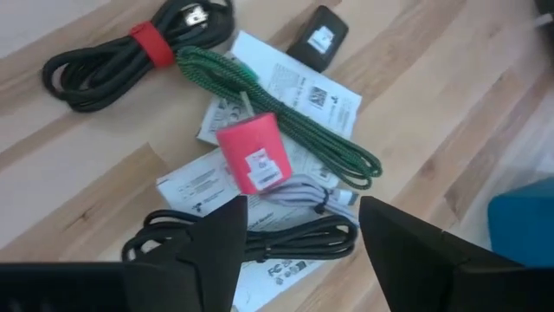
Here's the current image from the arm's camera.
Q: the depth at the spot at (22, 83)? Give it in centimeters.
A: About 16.7 cm
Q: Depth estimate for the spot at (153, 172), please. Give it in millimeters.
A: About 193 mm
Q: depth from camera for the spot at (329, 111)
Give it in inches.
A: About 8.9 in
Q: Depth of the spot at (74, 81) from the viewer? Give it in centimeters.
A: About 16.4 cm
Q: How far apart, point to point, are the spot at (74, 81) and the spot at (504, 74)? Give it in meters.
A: About 0.435 m
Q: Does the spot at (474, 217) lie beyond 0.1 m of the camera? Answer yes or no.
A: Yes
